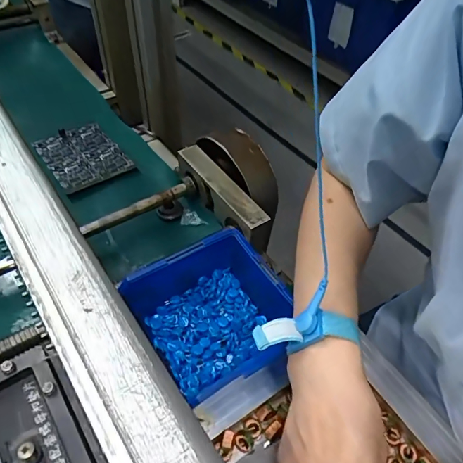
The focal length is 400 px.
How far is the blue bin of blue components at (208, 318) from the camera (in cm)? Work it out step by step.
Opposite edges: (204, 239), (285, 368)
True span ≈ 13.5 cm
Span in the image = sqrt((285 - 204)^2 + (368 - 239)^2) = 152 px
Depth = focal length * true span / span in the image = 400 * 13.5 / 152 = 35.5 cm
